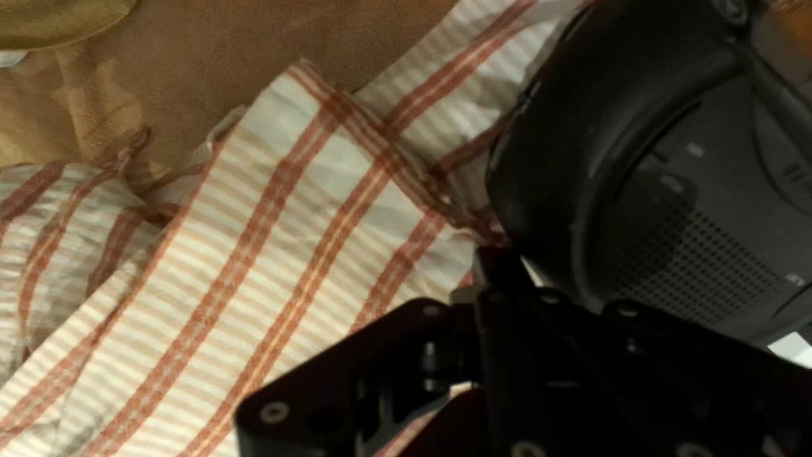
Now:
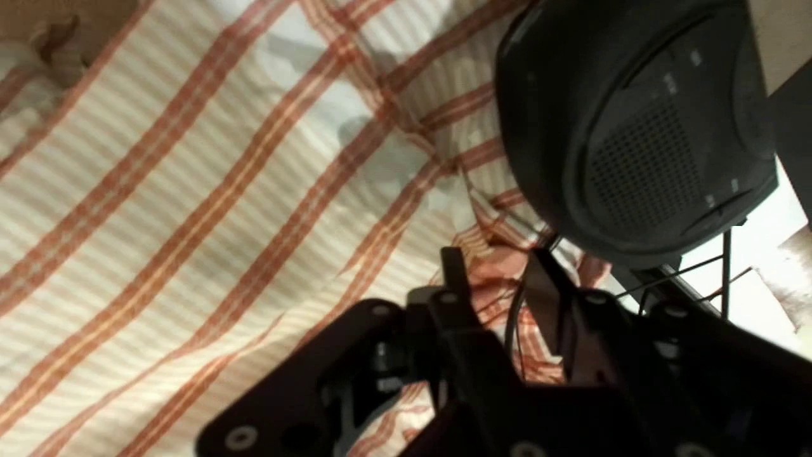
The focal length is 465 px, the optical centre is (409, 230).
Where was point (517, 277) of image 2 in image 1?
hidden
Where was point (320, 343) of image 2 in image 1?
on the gripper
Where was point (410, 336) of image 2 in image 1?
on the gripper
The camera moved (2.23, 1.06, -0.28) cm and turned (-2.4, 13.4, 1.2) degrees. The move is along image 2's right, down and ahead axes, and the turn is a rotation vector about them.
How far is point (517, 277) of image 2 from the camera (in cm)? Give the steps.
In image 1: hidden, so can't triangulate
Estimated depth ≈ 23.5 cm
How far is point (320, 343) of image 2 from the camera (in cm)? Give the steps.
In image 1: it moves with the camera, so can't triangulate
Estimated depth ≈ 10.6 cm
